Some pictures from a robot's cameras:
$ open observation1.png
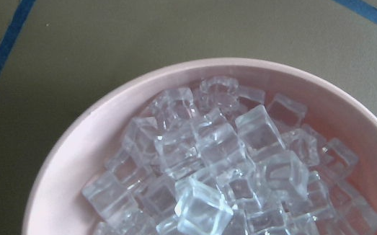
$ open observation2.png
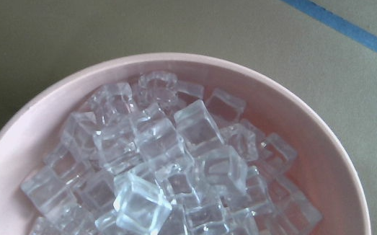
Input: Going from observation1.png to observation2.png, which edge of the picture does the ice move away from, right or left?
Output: right
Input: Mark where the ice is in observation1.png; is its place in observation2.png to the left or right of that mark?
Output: left
